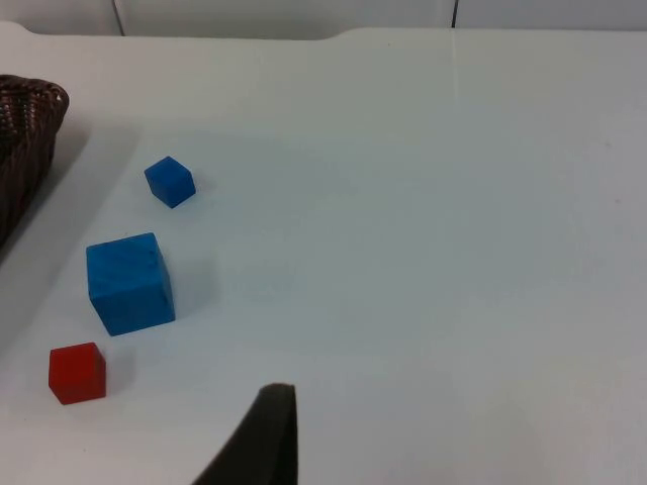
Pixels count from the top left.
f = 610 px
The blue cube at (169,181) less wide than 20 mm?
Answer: No
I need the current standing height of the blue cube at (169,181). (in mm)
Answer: 30
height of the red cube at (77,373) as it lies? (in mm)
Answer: 29
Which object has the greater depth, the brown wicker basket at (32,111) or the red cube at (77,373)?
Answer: brown wicker basket
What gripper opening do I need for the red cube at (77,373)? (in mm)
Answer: 37
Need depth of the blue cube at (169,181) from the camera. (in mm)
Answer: 528
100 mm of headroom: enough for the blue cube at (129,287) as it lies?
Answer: Yes
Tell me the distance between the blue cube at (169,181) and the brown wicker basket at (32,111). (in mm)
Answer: 131
